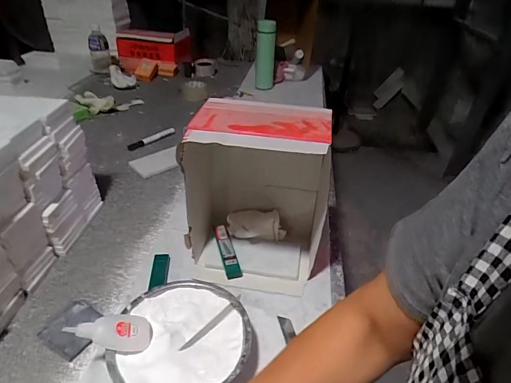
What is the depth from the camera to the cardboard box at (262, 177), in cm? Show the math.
Opposite edges: (253, 101), (253, 289)
True span across the line of sight: about 28.5 cm
Apparent span = 289 - 101 = 188 px
Focal length: about 360 px
Distance from the camera = focal length * true span / apparent span = 360 * 28.5 / 188 = 54.6 cm
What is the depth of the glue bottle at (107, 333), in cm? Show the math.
Opposite edges: (62, 328), (150, 342)
True span across the line of sight: about 10.3 cm
Apparent span = sqrt((150 - 62)^2 + (342 - 328)^2) = 89 px
Distance from the camera = focal length * true span / apparent span = 360 * 10.3 / 89 = 41.7 cm
